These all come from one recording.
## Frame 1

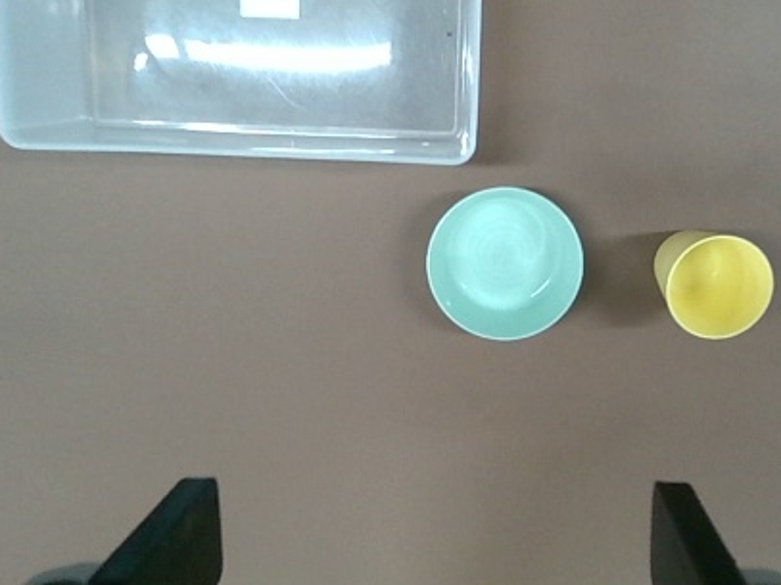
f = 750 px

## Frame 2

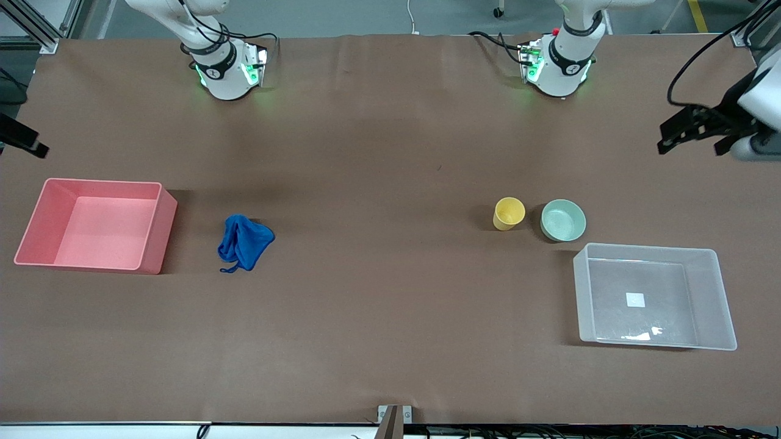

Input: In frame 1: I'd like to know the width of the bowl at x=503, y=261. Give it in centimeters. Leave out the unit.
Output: 12.5
